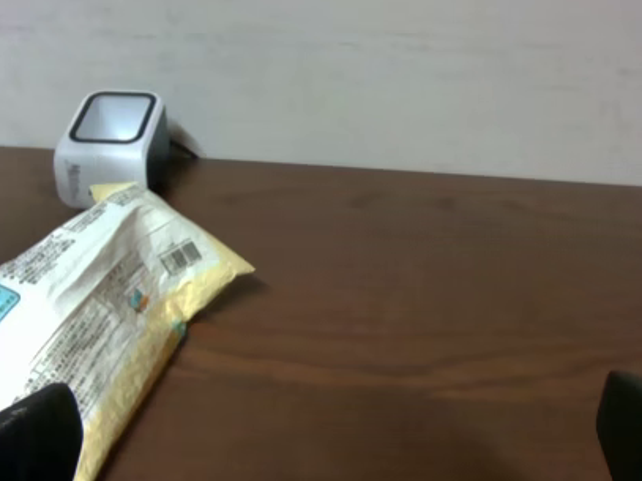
Question: Compare the depth of the spot at (598, 32) and the spot at (505, 429); which is closer to the camera? Return JSON.
Answer: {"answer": "spot at (505, 429)"}

Question: Estimate the real-world distance between the spot at (414, 98) and the spot at (535, 54). Give it in inches. Return JSON.
Answer: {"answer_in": 5.2}

Question: Camera-to-spot at (464, 270) range? Give it in inches. Return JSON.
Answer: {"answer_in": 16.9}

Question: Distance of the spot at (505, 429) relative to the spot at (598, 32)? Give it in inches. Return JSON.
Answer: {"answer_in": 16.8}

